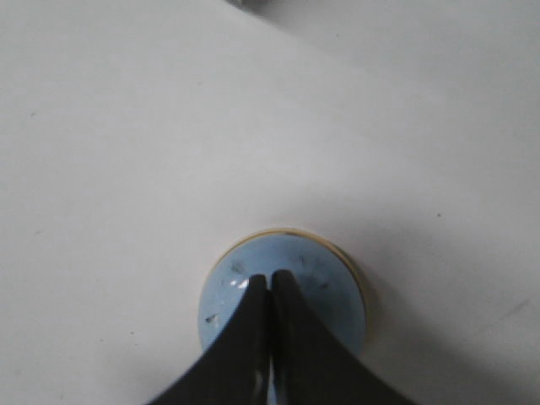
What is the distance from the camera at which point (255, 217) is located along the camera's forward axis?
171 mm

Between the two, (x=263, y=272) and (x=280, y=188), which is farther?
(x=280, y=188)

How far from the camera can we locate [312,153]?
17.2cm

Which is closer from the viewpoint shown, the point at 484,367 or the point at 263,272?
the point at 263,272

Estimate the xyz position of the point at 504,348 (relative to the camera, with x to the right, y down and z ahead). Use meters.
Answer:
(0.090, 0.059, 0.159)

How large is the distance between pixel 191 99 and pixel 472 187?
0.397 ft

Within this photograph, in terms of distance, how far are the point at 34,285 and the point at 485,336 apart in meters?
0.183

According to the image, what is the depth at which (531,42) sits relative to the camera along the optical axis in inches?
6.65

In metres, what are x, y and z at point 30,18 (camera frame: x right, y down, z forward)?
(-0.106, -0.078, 0.187)

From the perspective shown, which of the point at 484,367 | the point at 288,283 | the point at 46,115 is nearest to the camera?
the point at 288,283

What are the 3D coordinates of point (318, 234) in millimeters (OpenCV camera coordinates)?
(21, 17, 169)

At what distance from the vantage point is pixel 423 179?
0.550 ft

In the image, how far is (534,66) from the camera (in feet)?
0.551

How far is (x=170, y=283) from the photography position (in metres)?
0.171

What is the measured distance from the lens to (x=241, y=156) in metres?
0.174

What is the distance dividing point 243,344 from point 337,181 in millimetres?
103

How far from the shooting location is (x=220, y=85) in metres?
0.178

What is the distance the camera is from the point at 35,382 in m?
0.172

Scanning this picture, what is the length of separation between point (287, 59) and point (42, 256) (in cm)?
13.3

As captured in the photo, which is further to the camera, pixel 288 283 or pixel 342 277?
pixel 342 277

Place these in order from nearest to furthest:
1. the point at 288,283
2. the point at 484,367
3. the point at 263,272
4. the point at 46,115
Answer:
the point at 288,283, the point at 263,272, the point at 484,367, the point at 46,115

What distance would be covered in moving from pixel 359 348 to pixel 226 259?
0.055m

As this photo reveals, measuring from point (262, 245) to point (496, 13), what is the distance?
13.5cm
